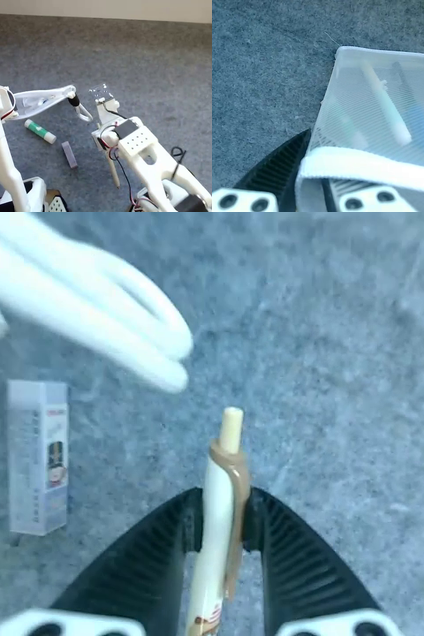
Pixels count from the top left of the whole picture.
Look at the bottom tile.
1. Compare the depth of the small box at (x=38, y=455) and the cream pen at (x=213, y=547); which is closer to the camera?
cream pen
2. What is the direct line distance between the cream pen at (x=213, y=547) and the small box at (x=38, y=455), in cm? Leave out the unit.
8.0
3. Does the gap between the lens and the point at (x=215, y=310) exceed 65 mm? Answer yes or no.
yes
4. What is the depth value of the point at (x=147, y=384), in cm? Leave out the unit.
16.3
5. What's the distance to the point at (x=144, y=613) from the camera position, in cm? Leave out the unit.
8.0
